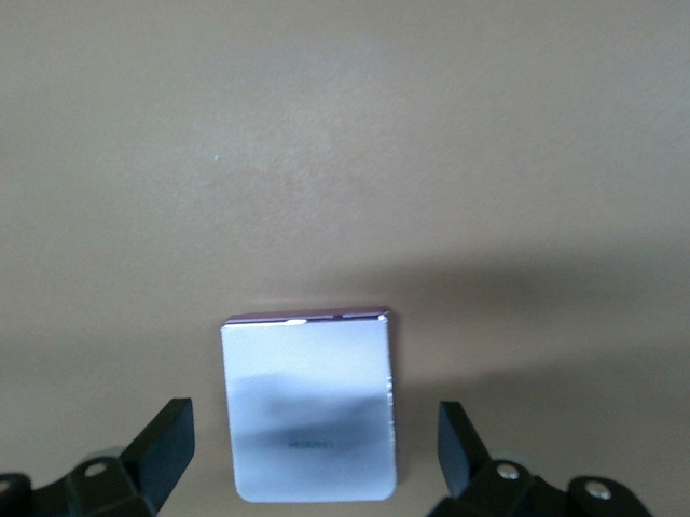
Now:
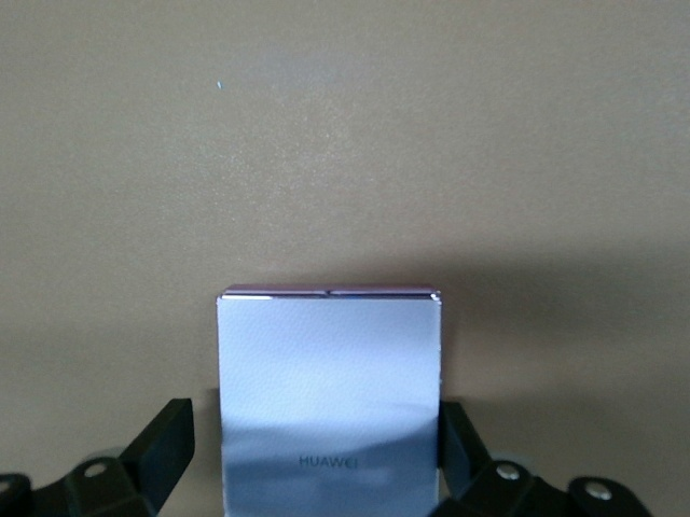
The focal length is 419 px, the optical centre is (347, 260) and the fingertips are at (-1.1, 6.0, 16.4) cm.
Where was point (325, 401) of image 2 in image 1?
[305, 399]
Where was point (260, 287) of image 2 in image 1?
[253, 316]
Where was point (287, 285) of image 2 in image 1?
[274, 314]
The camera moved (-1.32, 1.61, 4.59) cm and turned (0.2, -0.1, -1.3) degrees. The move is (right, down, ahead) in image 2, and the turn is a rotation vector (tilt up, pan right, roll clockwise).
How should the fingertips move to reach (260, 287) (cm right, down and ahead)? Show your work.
Same point in image 1: (253, 316)
Lens distortion: small
Without the rotation = (253, 316) rotated by (-0.2, 0.1, 1.3) degrees = (252, 315)
Parallax in y = 315 - 287 = 28 px
Pixels from centre = 315 - 260 = 55 px
Depth = (focal length · move down - pixels from centre · move ahead) / parallax = (419 · 1.61 - 55 · 4.59) / 28 = (674.59 - 252.45) / 28 = 422.14 / 28 = 15.1 cm
Right of the camera = (x - centre x) · depth / focal length = (260 - 347) · 15.1 / 419 = -3.1 cm
Down from the camera = (y - centre y) · depth / focal length = (287 - 260) · 15.1 / 419 = 1.0 cm
Offset = (right, down, depth) - fingertips = (-3.1, 1.0, 15.1) - (-1.1, 6.0, 16.4) = (-2.0, -5.0, -1.3) cm
Between the fingers? no
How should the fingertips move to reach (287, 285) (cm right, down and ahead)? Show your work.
Same point in image 1: (274, 314)
Lens distortion: small
Without the rotation = (274, 314) rotated by (-0.2, 0.1, 1.3) degrees = (273, 314)
Parallax in y = 314 - 285 = 29 px
Pixels from centre = 314 - 260 = 54 px
Depth = (focal length · move down - pixels from centre · move ahead) / parallax = (419 · 1.61 - 54 · 4.59) / 29 = (674.59 - 247.86) / 29 = 426.73 / 29 = 14.7 cm
Right of the camera = (x - centre x) · depth / focal length = (287 - 347) · 14.7 / 419 = -2.1 cm
Down from the camera = (y - centre y) · depth / focal length = (285 - 260) · 14.7 / 419 = 0.9 cm
Offset = (right, down, depth) - fingertips = (-2.1, 0.9, 14.7) - (-1.1, 6.0, 16.4) = (-1.0, -5.1, -1.7) cm
Between the fingers? no
